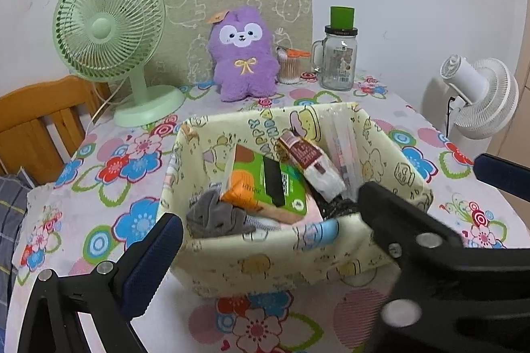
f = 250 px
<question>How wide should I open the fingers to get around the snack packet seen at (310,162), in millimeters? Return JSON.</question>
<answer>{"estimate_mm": 24}</answer>
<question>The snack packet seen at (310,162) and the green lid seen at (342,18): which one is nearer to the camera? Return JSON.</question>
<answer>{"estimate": "snack packet"}</answer>
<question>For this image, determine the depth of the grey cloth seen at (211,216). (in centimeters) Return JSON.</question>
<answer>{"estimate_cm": 17.9}</answer>
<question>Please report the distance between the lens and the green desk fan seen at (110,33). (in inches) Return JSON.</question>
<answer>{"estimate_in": 11.4}</answer>
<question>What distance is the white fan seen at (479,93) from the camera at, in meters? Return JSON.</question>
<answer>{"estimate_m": 0.572}</answer>
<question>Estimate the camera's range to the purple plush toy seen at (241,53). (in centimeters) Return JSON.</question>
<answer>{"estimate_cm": 47.0}</answer>
